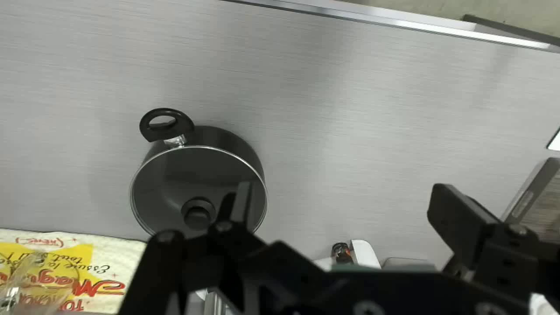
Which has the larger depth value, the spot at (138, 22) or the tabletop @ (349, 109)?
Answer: The farther one is the tabletop @ (349, 109).
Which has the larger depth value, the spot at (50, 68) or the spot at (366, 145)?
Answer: The farther one is the spot at (366, 145).
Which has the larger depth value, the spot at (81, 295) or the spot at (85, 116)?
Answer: The farther one is the spot at (81, 295).
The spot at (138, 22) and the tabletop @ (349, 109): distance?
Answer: Estimated: 40.0 centimetres.
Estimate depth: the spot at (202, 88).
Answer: I'd estimate 58.5 centimetres.
